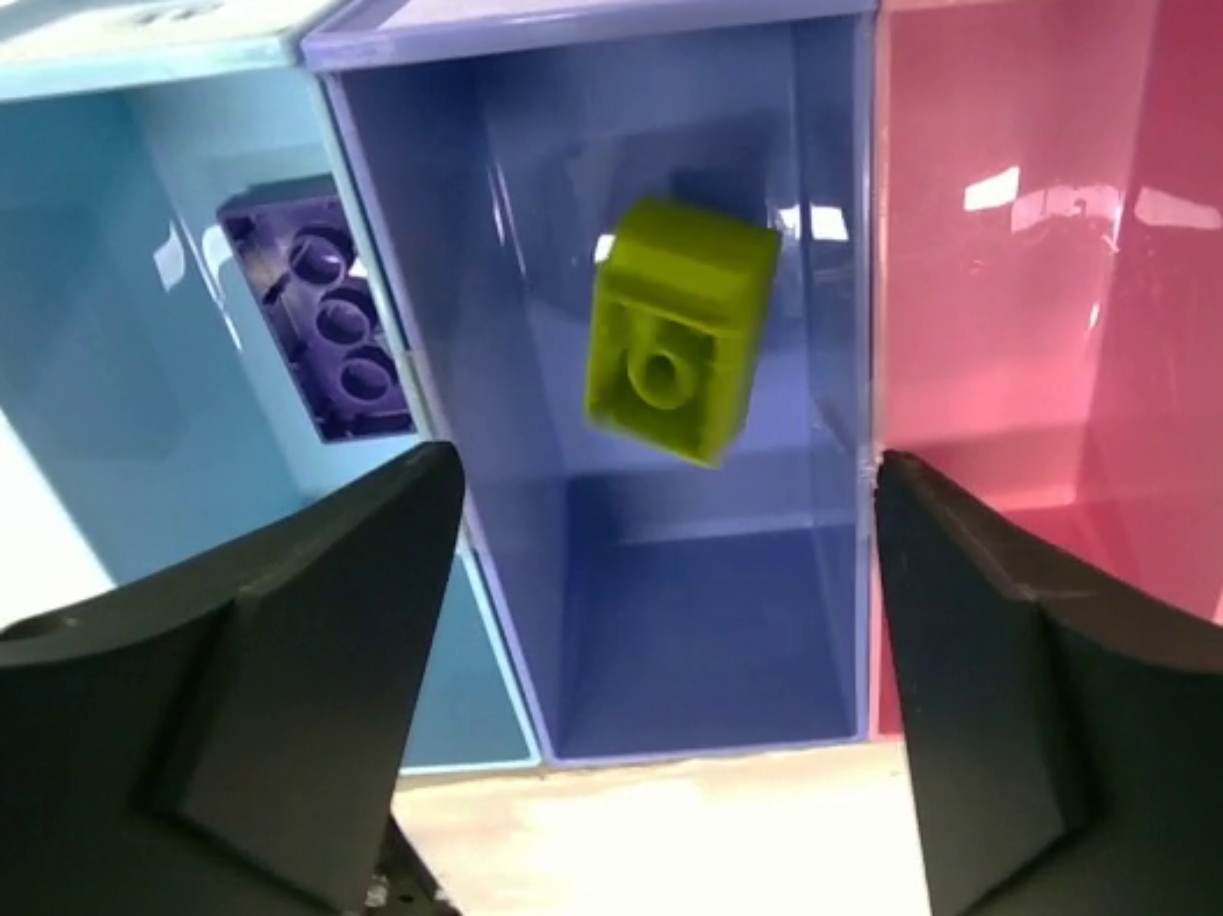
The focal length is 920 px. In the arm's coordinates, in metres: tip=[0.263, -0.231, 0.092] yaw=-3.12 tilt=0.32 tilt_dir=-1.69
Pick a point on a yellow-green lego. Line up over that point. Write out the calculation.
Yellow-green lego: at (682, 328)
Spot straight below the gripper: (654, 334)
Offset right in the image ≈ 0.006 m
Offset up in the image ≈ -0.001 m
Image right, in the arm's axes = (cos(yaw), sin(yaw)) = (cos(-3.12), sin(-3.12)) = (-1.000, -0.022)
Image up, in the arm's axes = (-sin(yaw), cos(yaw)) = (0.022, -1.000)
Move = offset right * image right + offset up * image up = 0.006 * (-1.000, -0.022) + (-0.001) * (0.022, -1.000) = (-0.006, 0.001) m
Target = tip + move = (0.263, -0.231) + (-0.006, 0.001) = (0.257, -0.230) m
Length of the move = sqrt((-0.006)^2 + 0.001^2) = 0.006 m
Lined up to begin with (within 0.02 m)? 0.006 < 0.02, so yes
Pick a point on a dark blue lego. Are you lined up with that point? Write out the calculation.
Dark blue lego: at (322, 312)
Spot straight below the gripper: (654, 334)
Offset right in the image ≈ -0.075 m
Offset up in the image ≈ -0.007 m (measured in the arm's xy plane; from this camera angle, the point appears above the landing spot)
Image right, in the arm's axes = (cos(yaw), sin(yaw)) = (cos(-3.12), sin(-3.12)) = (-1.000, -0.022)
Image up, in the arm's axes = (-sin(yaw), cos(yaw)) = (0.022, -1.000)
Move = offset right * image right + offset up * image up = -0.075 * (-1.000, -0.022) + (-0.007) * (0.022, -1.000) = (0.075, 0.009) m
Target = tip + move = (0.263, -0.231) + (0.075, 0.009) = (0.338, -0.222) m
Length of the move = sqrt(0.075^2 + 0.009^2) = 0.076 m
Lined up (within 0.02 m)? 0.076 >= 0.02, so no
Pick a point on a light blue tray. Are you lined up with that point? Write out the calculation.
Light blue tray: at (89, 312)
Spot straight below the gripper: (654, 334)
Offset right in the image ≈ -0.110 m
Offset up in the image ≈ 0.007 m
Image right, in the arm's axes = (cos(yaw), sin(yaw)) = (cos(-3.12), sin(-3.12)) = (-1.000, -0.022)
Image up, in the arm's axes = (-sin(yaw), cos(yaw)) = (0.022, -1.000)
Move = offset right * image right + offset up * image up = -0.110 * (-1.000, -0.022) + 0.007 * (0.022, -1.000) = (0.110, -0.005) m
Target = tip + move = (0.263, -0.231) + (0.110, -0.005) = (0.373, -0.236) m
Length of the move = sqrt(0.110^2 + (-0.005)^2) = 0.110 m
Lined up (within 0.02 m)? 0.110 >= 0.02, so no
